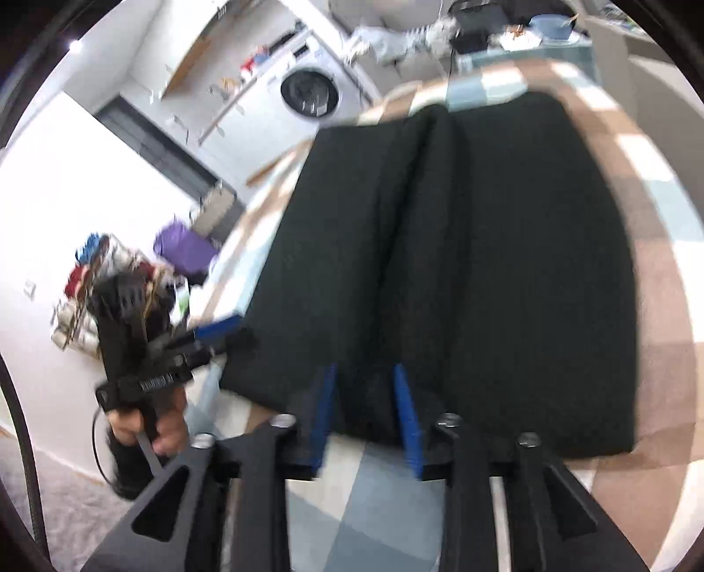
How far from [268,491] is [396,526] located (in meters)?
0.11

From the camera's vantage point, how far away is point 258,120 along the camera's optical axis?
2.55m

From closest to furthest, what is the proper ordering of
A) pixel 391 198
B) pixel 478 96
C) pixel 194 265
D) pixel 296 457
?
pixel 296 457 < pixel 391 198 < pixel 478 96 < pixel 194 265

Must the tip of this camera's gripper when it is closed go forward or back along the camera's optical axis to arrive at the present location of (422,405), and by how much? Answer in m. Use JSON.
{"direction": "back", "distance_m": 0.039}

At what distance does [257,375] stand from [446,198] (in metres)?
0.20

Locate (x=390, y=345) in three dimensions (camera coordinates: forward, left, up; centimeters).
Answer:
(15.6, -1.8, -2.5)

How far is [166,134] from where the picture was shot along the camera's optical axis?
2.57 m

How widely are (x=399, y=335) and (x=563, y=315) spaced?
0.10 m

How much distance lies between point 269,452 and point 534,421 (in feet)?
0.38

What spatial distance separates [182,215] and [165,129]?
2048 millimetres

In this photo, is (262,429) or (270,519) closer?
(270,519)

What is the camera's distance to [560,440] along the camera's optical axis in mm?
88

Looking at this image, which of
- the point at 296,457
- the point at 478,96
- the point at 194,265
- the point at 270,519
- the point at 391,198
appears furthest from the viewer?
the point at 194,265

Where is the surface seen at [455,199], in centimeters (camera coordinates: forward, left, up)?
(17.6, -6.8, 7.5)

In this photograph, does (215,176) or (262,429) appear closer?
(262,429)

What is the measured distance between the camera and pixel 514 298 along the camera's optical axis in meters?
0.13

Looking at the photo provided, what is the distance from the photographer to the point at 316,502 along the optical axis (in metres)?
0.14

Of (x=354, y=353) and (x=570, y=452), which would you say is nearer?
(x=570, y=452)

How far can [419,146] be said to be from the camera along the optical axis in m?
0.22

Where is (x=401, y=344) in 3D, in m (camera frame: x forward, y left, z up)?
(0.151, -0.023, -0.024)

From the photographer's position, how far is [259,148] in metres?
2.97

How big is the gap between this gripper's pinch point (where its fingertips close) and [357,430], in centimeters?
3.5

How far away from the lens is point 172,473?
0.05 meters

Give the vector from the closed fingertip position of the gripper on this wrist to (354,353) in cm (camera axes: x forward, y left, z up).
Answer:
(2.7, 0.5, 0.7)

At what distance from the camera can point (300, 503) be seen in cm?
15.0

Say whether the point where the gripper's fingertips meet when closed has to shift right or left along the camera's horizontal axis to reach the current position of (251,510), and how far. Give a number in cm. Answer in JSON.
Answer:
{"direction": "left", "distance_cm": 2.6}

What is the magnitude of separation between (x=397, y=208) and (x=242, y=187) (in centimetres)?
427.9
